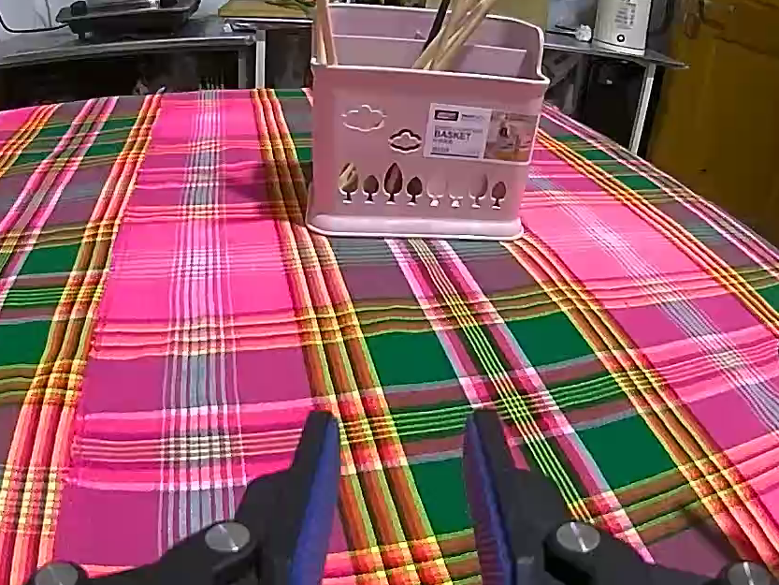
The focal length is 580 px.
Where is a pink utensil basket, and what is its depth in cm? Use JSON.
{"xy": [414, 152], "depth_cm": 34.7}
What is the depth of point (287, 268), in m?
0.327
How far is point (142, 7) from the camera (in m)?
1.089
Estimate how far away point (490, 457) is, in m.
0.100
